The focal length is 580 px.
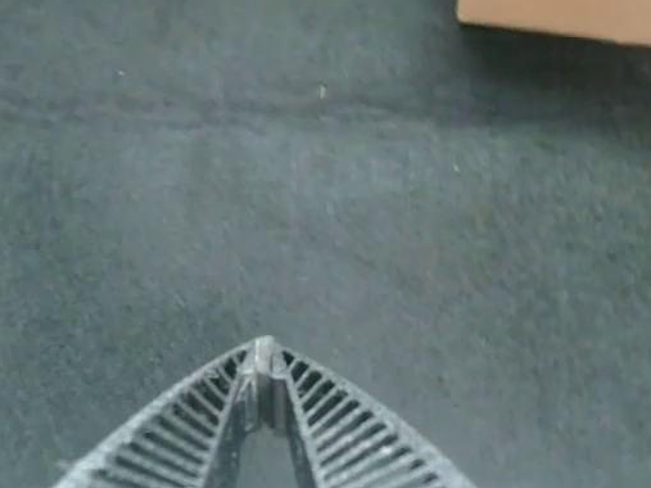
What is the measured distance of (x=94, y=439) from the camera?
6.27 inches

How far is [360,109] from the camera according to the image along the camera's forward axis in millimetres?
184

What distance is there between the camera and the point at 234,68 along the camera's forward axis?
19.5cm

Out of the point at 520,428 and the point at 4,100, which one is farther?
the point at 4,100

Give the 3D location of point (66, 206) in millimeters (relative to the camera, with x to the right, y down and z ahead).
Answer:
(-82, -12, 186)

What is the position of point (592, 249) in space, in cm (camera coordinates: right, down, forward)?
(7.3, 0.2, 15.9)

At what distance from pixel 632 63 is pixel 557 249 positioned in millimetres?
64

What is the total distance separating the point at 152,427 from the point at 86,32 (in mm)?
166

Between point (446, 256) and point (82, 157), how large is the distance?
0.121 m

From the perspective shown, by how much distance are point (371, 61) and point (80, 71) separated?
101 mm

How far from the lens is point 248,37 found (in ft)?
0.653

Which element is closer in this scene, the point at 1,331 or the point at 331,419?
the point at 331,419

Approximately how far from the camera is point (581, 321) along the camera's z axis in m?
0.153

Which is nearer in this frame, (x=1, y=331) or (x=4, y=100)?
(x=1, y=331)

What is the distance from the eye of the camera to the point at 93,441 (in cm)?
15.9

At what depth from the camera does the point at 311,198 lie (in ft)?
0.576

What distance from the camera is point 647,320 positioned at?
15.0cm

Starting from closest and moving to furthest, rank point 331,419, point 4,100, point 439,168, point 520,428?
point 331,419, point 520,428, point 439,168, point 4,100

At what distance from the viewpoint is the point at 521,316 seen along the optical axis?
155mm

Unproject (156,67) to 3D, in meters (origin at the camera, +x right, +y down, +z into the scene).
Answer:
(-0.058, -0.060, 0.200)

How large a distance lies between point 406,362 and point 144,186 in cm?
9.8

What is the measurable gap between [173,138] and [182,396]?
0.107m

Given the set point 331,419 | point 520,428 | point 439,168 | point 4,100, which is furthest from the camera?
point 4,100
